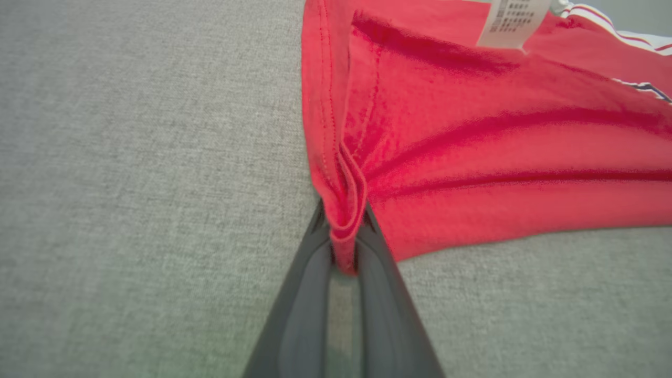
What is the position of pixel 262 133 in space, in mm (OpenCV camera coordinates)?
(-34, -21, 115)

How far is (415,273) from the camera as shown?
9.2 centimetres

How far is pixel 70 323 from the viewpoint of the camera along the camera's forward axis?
7.1 cm

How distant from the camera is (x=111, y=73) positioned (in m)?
0.124

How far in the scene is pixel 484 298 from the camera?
0.090m

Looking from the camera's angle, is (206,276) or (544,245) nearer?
(206,276)

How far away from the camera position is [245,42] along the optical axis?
149 mm

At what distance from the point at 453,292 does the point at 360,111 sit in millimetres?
88

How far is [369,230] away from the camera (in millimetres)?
83

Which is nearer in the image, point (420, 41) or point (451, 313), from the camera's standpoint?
point (451, 313)

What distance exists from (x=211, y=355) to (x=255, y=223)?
0.137ft

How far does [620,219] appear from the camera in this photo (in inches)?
4.48

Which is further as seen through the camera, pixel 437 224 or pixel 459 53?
pixel 459 53

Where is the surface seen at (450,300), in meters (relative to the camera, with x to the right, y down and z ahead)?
(0.040, 0.042, 0.089)

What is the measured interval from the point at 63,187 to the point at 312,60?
127 mm

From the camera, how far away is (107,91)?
11.8 centimetres

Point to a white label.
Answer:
[512, 21]

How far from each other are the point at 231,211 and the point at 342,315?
5.4 cm
